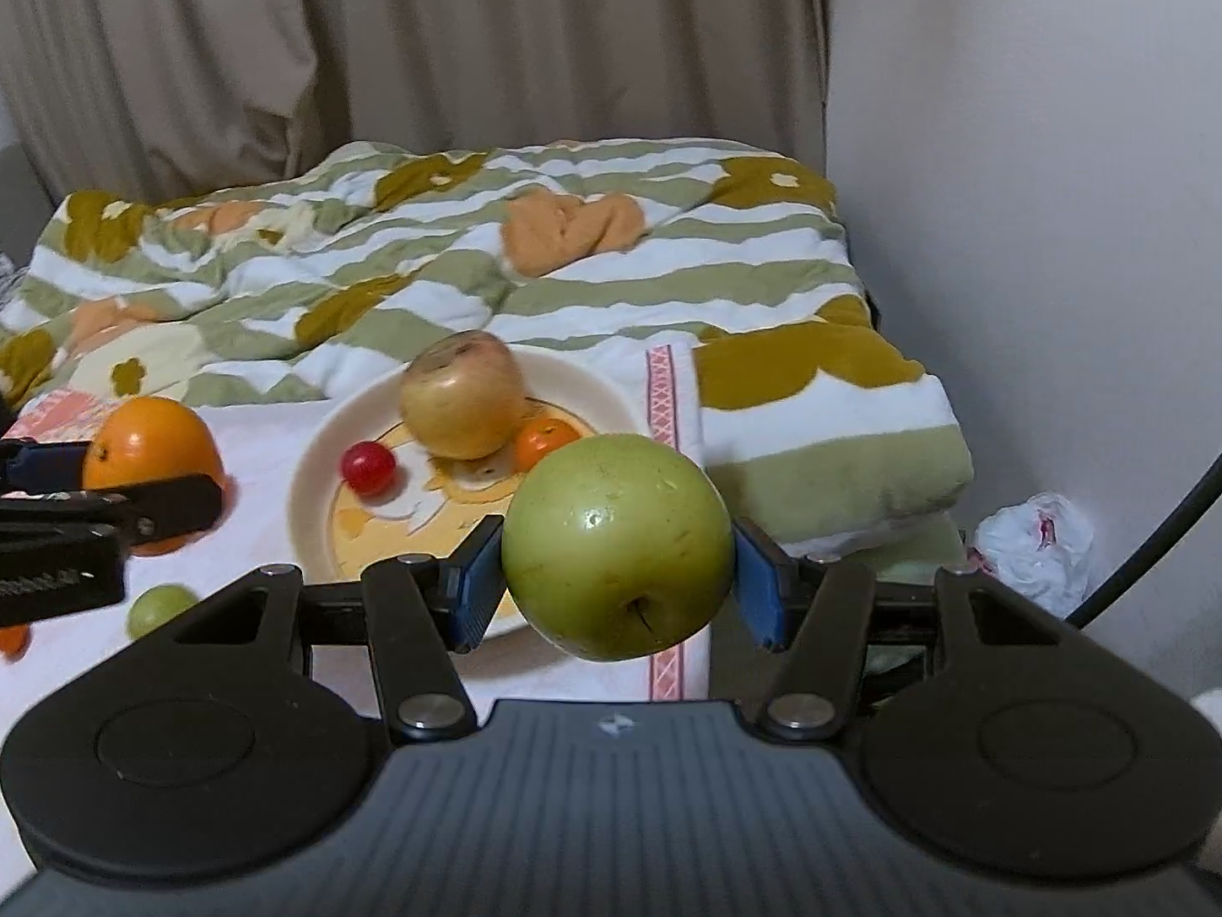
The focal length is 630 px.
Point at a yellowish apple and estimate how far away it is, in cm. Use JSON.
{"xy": [462, 403], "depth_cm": 31.4}
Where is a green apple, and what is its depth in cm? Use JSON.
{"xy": [619, 545], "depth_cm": 11.3}
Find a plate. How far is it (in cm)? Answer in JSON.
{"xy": [314, 485], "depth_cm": 32.2}
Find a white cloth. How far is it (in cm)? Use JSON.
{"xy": [266, 443], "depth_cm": 38.3}
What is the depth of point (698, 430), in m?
0.358
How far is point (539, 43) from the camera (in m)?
1.238
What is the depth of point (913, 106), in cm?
81.9
